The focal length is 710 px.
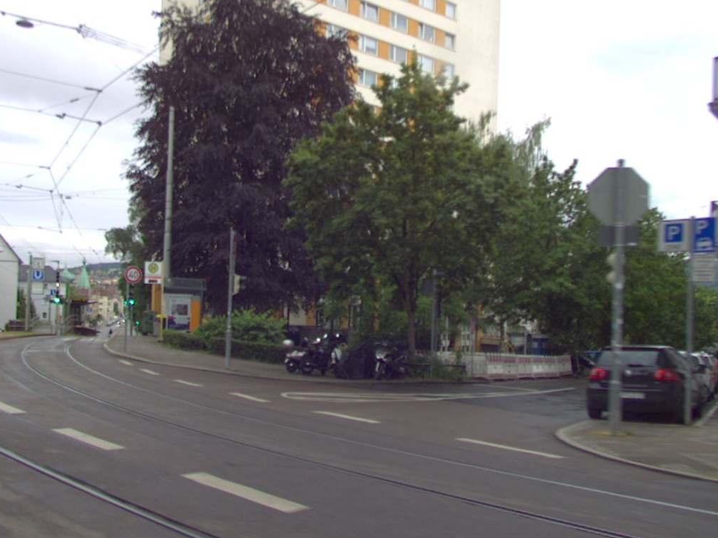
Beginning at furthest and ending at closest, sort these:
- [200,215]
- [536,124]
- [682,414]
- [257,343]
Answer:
1. [536,124]
2. [200,215]
3. [257,343]
4. [682,414]

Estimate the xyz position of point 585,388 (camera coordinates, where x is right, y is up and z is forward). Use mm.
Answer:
(4444, -2313, 14623)

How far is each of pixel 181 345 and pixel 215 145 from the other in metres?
12.2

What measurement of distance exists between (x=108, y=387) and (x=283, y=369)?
29.8 feet

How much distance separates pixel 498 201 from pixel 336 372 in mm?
6989

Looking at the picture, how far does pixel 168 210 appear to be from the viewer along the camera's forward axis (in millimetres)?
35963

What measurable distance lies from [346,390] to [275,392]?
2.35 metres

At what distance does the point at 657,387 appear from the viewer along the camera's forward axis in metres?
13.9

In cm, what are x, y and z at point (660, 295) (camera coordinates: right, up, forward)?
(2115, -184, 5291)

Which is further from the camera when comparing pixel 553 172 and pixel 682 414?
pixel 553 172

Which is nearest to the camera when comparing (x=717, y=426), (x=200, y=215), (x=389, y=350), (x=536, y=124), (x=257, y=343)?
(x=717, y=426)

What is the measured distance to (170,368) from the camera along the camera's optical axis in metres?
19.4

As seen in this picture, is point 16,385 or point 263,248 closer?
point 16,385

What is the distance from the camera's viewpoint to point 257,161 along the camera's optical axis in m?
40.7

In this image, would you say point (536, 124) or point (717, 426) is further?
point (536, 124)

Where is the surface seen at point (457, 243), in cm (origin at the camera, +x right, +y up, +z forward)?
(299, 76, 2247)

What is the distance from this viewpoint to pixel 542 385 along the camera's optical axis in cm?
2242

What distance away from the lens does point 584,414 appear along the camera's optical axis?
14530mm

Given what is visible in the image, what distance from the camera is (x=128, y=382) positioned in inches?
561

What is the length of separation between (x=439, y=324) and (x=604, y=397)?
20.7 meters

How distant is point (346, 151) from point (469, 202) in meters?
4.03

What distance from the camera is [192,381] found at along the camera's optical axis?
15.5 m

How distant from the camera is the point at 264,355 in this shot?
85.8 ft
